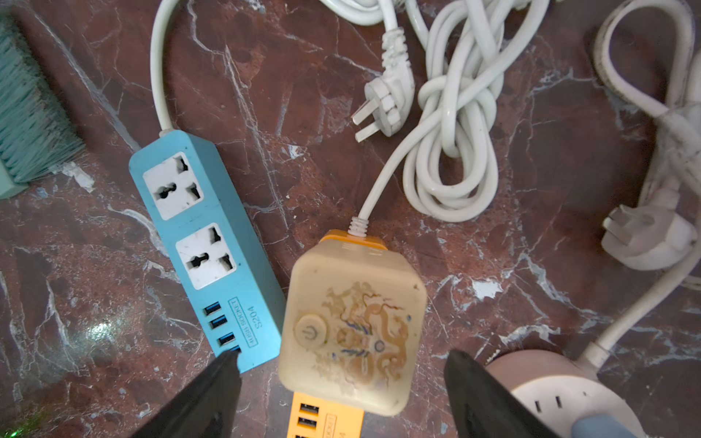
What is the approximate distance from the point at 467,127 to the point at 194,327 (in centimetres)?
24.7

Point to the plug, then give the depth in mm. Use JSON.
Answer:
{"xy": [353, 333], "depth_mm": 99}

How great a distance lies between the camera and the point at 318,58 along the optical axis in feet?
0.606

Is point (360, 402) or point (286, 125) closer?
point (360, 402)

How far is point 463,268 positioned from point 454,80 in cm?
12.0

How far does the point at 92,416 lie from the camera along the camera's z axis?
215 millimetres

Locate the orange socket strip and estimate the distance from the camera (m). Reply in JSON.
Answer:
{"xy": [326, 417], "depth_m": 0.167}

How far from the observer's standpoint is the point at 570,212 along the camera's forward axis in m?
0.176

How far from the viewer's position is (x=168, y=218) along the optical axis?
0.550 ft

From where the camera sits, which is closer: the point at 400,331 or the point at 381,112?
the point at 400,331

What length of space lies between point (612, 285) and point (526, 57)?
164mm

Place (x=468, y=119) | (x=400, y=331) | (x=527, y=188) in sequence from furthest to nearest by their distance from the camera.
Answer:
(x=527, y=188) → (x=468, y=119) → (x=400, y=331)

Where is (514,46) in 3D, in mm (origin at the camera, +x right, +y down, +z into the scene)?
(87, -82, 124)

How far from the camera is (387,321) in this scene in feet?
0.318

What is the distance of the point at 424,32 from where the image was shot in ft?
0.563

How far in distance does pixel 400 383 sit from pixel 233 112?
19.9 cm

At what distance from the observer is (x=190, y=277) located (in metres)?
0.168

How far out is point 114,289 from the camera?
0.207 m

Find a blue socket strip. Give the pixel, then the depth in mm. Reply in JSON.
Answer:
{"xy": [204, 242], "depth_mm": 167}

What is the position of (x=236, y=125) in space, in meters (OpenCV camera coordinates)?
(-0.083, -0.069, 0.192)
